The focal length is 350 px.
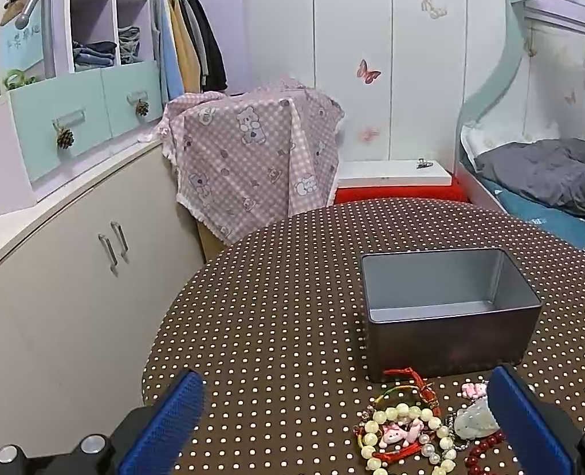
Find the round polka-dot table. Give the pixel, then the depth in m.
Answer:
(287,317), 0.352 m

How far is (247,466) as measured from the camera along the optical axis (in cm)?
21.1

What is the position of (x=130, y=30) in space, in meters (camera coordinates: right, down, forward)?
(-0.635, -0.782, 1.069)

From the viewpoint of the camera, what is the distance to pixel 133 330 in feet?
3.031

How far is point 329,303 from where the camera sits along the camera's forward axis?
0.363m

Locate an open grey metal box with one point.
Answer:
(450, 311)

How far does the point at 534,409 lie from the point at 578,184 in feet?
4.516

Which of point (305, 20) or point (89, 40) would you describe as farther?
point (305, 20)

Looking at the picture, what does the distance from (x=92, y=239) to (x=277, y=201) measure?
0.640 m

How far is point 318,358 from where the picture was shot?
11.67 inches

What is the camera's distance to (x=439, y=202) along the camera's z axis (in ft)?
1.782

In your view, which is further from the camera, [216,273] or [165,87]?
[165,87]

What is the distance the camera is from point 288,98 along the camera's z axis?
1104 mm

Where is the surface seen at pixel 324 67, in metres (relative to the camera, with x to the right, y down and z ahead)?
(0.137, -0.871, 1.658)

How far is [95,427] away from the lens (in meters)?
0.682

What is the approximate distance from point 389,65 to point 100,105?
1350mm

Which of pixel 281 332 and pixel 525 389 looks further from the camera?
pixel 281 332

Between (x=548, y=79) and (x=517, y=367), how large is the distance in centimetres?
196.3

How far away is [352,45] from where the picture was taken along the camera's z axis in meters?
1.585

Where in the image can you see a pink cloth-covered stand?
(252, 168)
